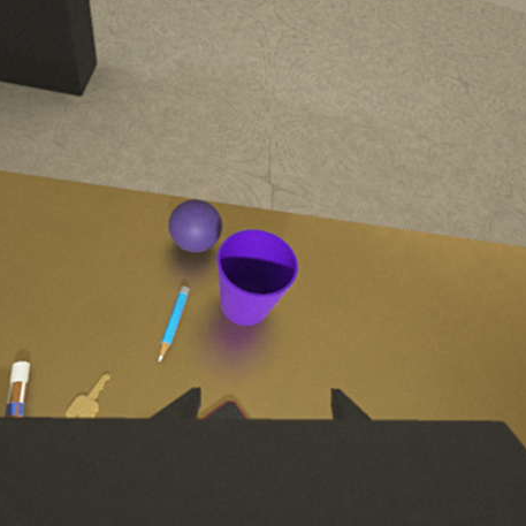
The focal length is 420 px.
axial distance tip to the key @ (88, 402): 9.0 inches
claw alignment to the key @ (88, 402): 7.5 inches left, then 5.6 inches down
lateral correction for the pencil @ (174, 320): left
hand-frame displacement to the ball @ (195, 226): 4.2 inches left, then 0.5 inches up, then 13.9 inches forward
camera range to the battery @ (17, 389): 15.3 inches
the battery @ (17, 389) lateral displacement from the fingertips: 9.7 inches left
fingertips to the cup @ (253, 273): 14.6 inches
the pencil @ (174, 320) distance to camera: 18.5 inches
